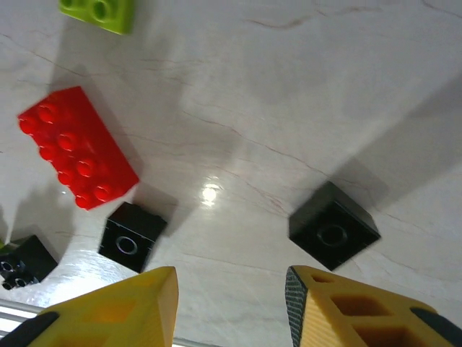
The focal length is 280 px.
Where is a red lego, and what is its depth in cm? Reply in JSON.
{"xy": [68, 130], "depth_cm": 14.5}
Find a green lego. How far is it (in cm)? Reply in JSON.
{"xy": [112, 14], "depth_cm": 12.5}
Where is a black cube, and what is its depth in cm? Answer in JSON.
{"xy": [329, 227], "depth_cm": 13.8}
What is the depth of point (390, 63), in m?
0.123
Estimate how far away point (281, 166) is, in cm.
15.3
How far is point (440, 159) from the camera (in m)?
0.136
